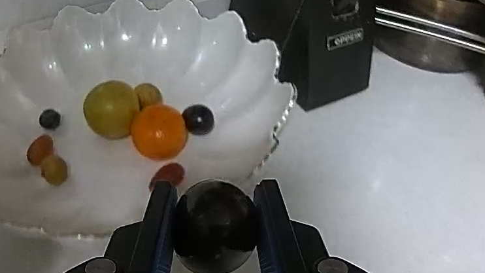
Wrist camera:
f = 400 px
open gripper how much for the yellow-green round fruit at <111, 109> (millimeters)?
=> 44 mm
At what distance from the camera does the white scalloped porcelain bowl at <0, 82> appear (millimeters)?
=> 345 mm
